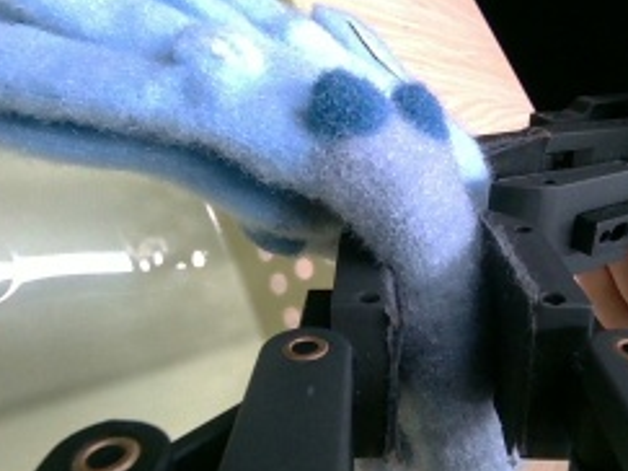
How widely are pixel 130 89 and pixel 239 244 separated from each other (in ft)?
0.562

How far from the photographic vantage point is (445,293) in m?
0.074

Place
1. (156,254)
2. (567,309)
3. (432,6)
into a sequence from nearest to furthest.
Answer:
(567,309) → (156,254) → (432,6)

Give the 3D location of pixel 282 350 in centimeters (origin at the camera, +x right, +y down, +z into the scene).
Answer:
(-0.3, 1.2, 6.1)

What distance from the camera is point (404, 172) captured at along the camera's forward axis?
7.6cm

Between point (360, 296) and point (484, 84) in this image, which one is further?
point (484, 84)

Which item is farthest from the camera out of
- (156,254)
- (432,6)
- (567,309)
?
(432,6)

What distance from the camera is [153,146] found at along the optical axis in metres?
0.083

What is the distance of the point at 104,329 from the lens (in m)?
0.205

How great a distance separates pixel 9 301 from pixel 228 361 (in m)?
0.079

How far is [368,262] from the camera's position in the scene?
0.076 m

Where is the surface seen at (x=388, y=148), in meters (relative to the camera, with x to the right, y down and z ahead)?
(0.010, -0.012, 0.077)

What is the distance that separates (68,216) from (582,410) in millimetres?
196

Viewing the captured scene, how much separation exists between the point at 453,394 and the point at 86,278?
0.166 meters

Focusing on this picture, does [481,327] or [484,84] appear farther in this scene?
[484,84]

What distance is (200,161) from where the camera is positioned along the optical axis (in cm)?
8.5

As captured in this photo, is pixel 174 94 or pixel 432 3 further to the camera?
pixel 432 3

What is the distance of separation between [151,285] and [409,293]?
0.548 feet

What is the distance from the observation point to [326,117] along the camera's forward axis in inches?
3.06

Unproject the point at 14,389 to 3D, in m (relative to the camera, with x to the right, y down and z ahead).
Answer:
(-0.089, 0.046, 0.181)

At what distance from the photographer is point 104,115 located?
3.12 inches

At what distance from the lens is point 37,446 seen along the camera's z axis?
17.9 centimetres

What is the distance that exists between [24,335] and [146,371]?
0.040m
